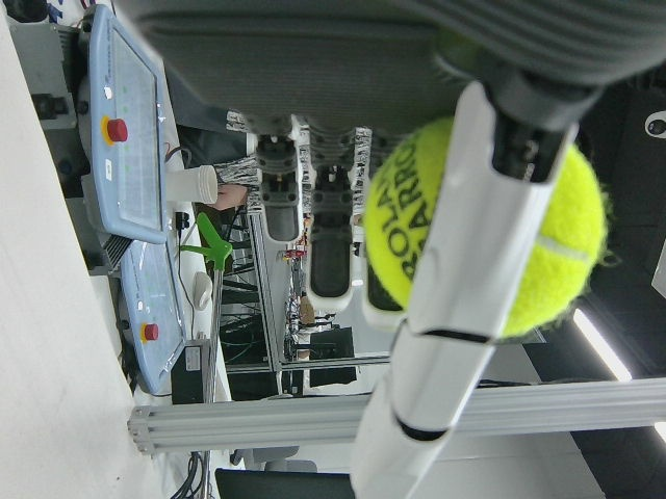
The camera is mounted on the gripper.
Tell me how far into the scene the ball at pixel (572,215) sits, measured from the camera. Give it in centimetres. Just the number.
8.8
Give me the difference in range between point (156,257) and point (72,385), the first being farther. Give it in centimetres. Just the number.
39.4
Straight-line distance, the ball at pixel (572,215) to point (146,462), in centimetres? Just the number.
75.9
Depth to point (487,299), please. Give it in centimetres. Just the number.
7.8
